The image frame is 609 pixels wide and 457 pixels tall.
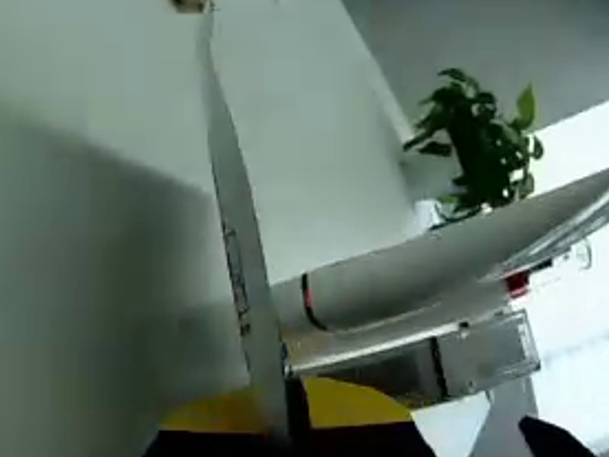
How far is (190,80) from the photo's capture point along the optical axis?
244 millimetres

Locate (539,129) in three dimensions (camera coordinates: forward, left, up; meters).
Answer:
(2.397, -1.357, 0.527)

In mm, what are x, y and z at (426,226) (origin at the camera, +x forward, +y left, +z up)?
(1109, -297, 1)

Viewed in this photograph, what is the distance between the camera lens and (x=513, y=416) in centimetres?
209.9

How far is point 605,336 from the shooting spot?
6.637 feet

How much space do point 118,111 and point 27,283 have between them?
8.9 centimetres

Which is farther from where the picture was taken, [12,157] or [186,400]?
[186,400]

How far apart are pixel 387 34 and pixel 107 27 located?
9.999 feet

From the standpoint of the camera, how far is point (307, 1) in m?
0.672

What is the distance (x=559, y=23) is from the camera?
2.461m

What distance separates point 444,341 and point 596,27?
10.186 ft

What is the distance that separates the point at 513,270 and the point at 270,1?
40.4cm

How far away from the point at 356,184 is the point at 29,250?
43.9cm

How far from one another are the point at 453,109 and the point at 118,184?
0.965m

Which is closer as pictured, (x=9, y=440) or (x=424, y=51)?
(x=9, y=440)

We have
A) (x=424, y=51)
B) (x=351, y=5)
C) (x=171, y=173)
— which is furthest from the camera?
(x=351, y=5)

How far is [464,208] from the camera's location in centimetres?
104.4

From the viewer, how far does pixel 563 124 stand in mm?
2379

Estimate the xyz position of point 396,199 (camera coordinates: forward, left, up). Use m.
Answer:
(0.768, -0.152, 0.046)

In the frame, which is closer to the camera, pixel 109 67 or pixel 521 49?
pixel 109 67

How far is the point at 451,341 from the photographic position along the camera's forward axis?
0.597 feet

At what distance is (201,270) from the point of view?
199 mm

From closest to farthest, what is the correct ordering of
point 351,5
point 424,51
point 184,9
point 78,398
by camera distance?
point 78,398 → point 184,9 → point 424,51 → point 351,5
